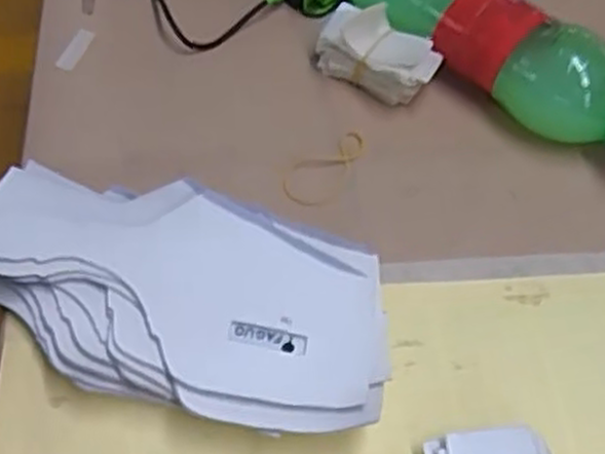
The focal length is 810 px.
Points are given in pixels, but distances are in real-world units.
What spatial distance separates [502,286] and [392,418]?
0.095 metres

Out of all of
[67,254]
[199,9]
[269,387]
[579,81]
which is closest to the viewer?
[269,387]

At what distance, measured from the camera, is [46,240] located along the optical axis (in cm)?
38.2

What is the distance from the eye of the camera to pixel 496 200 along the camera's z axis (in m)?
0.433

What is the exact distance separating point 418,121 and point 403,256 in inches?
3.64

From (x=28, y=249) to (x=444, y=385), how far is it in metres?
0.206

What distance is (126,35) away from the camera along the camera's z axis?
486 mm

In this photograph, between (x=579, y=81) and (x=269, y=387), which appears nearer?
(x=269, y=387)

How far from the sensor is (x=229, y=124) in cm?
46.1

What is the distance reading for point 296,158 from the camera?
1.456 ft

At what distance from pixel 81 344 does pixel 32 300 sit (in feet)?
0.122

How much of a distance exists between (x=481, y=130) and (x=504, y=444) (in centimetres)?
19.3

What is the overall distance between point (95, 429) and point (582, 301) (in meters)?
0.242

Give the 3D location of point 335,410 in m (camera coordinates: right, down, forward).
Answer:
(0.013, 0.076, 0.335)

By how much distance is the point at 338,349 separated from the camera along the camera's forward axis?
35.5cm

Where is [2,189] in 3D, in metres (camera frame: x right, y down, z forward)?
(-0.156, -0.019, 0.413)

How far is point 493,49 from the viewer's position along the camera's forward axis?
46.3 cm

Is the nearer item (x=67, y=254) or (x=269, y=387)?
(x=269, y=387)

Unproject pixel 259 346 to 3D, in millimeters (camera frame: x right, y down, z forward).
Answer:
(-19, 53, 355)

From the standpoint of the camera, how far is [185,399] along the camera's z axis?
0.335 m

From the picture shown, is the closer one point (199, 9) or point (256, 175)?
point (256, 175)

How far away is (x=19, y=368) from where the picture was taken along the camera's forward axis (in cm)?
36.8

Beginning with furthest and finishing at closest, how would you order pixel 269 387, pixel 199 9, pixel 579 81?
pixel 199 9 > pixel 579 81 > pixel 269 387
